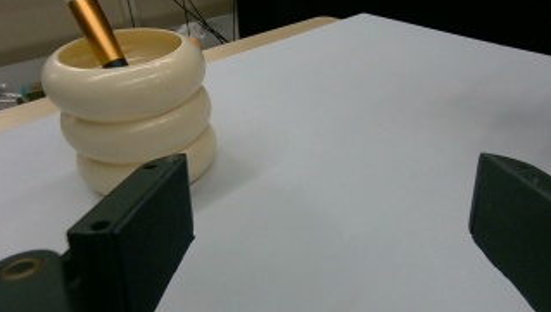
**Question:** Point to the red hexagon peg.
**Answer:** I can't find the red hexagon peg in this picture.

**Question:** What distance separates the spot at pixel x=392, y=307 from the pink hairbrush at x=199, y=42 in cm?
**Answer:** I can't answer that: there isn't a pink hairbrush in the photo.

**Question:** Locate the holder and estimate the distance from the camera (cm).
**Answer:** x=130, y=104, 23.1 cm

